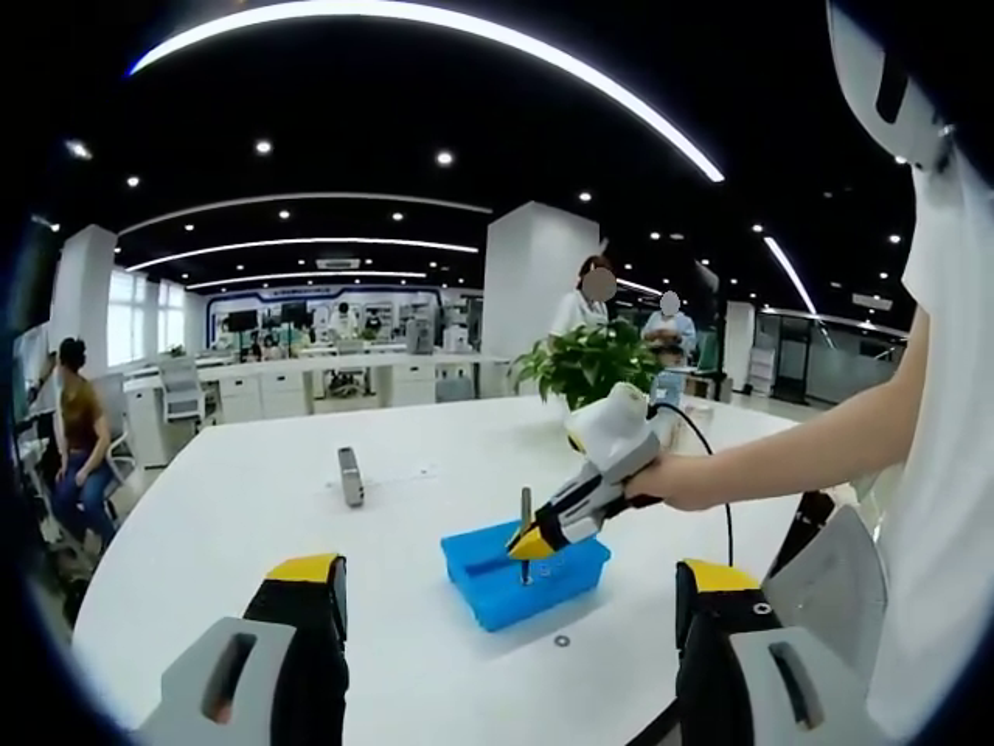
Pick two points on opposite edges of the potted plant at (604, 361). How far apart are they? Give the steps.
True size ≈ 31.6 cm
Edge pixels: (533, 379), (649, 350)
Apparent size = sqrt((649 - 533)^2 + (379 - 350)^2) = 120 px
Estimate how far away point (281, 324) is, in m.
4.12
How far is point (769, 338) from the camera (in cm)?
457.7
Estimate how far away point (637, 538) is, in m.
0.44
